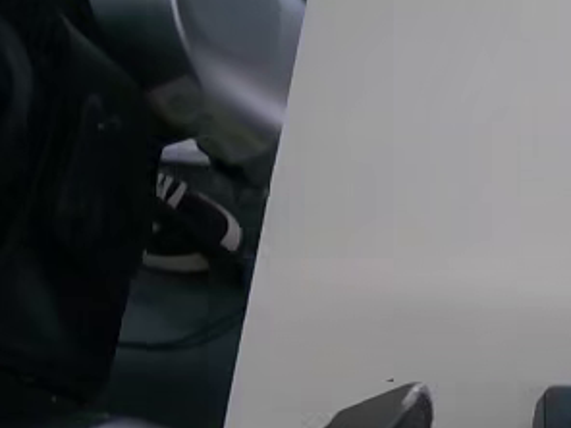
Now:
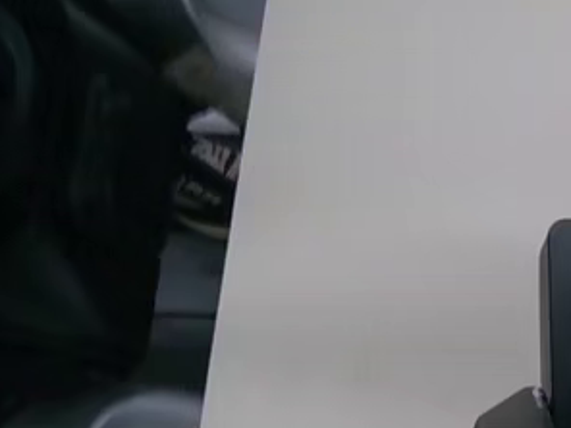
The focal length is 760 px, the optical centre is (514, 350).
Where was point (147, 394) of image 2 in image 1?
[112, 423]
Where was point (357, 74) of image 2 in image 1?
[390, 122]
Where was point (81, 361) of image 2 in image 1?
[45, 384]
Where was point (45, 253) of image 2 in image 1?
[24, 270]
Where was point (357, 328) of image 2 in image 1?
[385, 370]
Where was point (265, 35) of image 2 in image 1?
[299, 76]
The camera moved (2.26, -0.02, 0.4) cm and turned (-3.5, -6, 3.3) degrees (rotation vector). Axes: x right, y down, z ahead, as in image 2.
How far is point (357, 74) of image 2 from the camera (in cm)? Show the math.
Match in image 1: (390, 122)
Lens distortion: small
With the camera's turn undone = (390, 122) rotated by (3.5, 6, -3.3) degrees = (455, 79)
Parallax in x = 455 - 357 = 98 px
Pixels from centre = 455 - 514 = -59 px
Depth = (focal length * move right - pixels from centre * move ahead) / parallax = (760 * 2.26 - (-59) * 0.4) / 98 = (1717.6 - (-23.6)) / 98 = 1741.2 / 98 = 17.8 cm
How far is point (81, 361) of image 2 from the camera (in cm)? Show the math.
Match in image 1: (45, 384)
Lens distortion: small
With the camera's turn undone = (45, 384) rotated by (3.5, 6, -3.3) degrees = (151, 360)
Parallax in x = 151 - 81 = 70 px
Pixels from centre = 151 - 514 = -363 px
Depth = (focal length * move right - pixels from centre * move ahead) / parallax = (760 * 2.26 - (-363) * 0.4) / 70 = (1717.6 - (-145.2)) / 70 = 1862.8 / 70 = 26.6 cm
